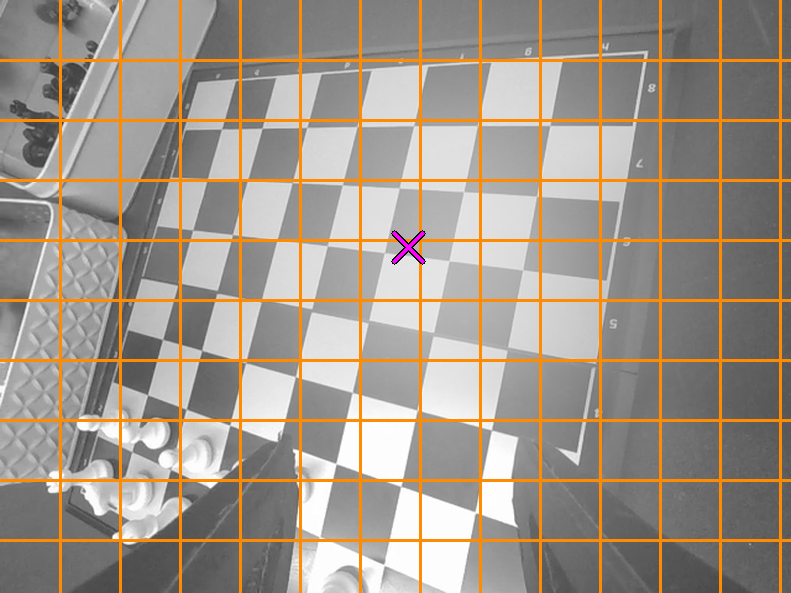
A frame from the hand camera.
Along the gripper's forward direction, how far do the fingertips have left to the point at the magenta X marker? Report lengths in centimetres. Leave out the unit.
13.4
